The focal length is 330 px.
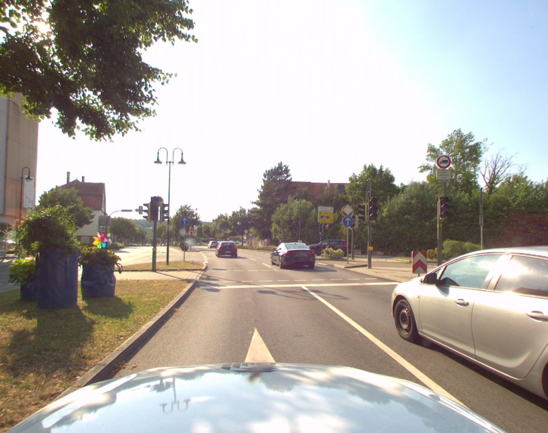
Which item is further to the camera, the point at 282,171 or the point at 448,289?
the point at 282,171

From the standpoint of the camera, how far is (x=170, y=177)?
18510 mm

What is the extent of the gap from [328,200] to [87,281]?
5236 centimetres

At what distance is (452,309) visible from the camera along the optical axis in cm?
405

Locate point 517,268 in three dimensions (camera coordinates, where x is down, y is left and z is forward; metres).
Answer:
(0.51, -2.34, 3.42)

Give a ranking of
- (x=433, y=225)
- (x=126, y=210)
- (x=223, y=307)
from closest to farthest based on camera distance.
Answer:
(x=223, y=307)
(x=433, y=225)
(x=126, y=210)

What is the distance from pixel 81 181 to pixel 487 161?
70662 mm

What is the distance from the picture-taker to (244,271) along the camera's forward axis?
52.4ft

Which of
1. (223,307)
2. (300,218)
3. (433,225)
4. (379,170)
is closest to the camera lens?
(223,307)

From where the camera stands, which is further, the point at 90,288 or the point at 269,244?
the point at 269,244

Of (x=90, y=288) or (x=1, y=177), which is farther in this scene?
(x=1, y=177)

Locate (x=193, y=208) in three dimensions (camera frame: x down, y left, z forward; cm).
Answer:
(-131, 1469, 5907)

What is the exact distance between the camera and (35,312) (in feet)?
19.4

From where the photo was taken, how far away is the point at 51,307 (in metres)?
6.14

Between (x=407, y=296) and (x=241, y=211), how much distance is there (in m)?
51.6

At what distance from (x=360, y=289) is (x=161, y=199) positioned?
41.4ft

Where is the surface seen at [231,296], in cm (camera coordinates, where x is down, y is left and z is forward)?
(215, 117, 889)

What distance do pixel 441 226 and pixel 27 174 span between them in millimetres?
35406

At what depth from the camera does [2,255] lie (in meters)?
22.5

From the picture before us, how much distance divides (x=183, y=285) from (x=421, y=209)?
28259 mm

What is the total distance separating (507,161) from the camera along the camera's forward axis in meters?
56.5

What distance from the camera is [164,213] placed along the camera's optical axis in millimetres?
15823

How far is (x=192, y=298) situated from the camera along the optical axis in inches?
332
